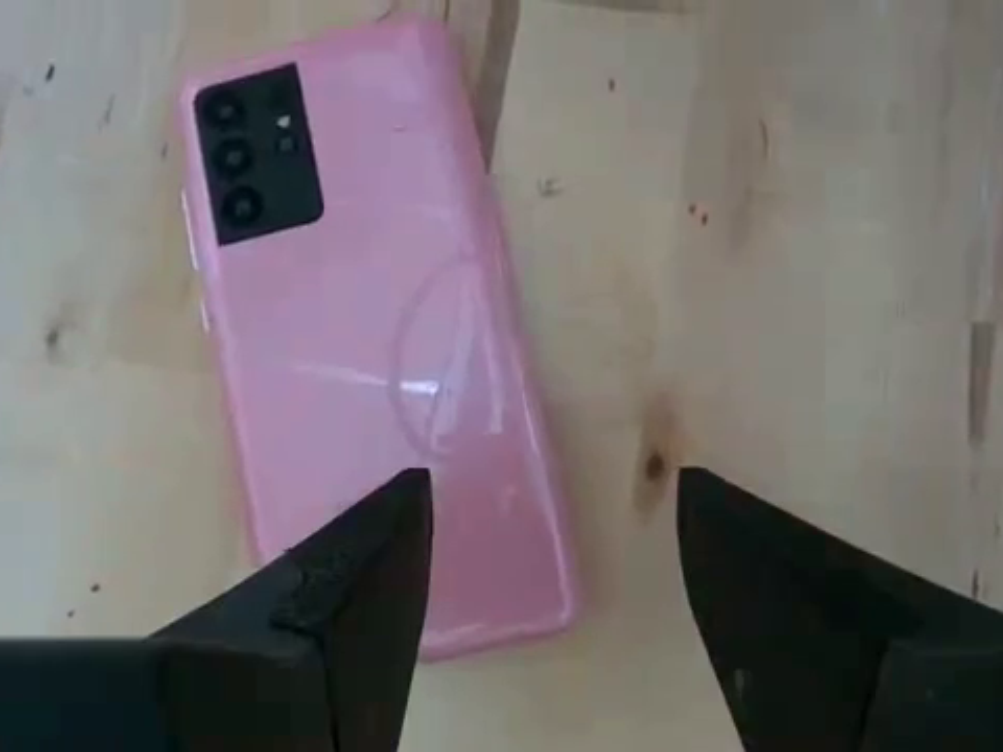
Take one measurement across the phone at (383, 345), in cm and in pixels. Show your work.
True size ≈ 6.9 cm
Edge pixels: (227, 381), (512, 316)
Apparent size = √((512 − 227)² + (381 − 316)²) = 292 px
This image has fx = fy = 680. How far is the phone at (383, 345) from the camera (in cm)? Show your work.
Distance = focal length × true size / apparent size = 680 × 6.9 / 292 = 16.1 cm
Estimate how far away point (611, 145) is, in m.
0.169
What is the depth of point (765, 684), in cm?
7.8
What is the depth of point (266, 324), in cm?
16.0
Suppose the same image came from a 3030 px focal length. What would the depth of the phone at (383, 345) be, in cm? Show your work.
Distance = focal length × true size / apparent size = 3030 × 6.9 / 292 = 71.6 cm
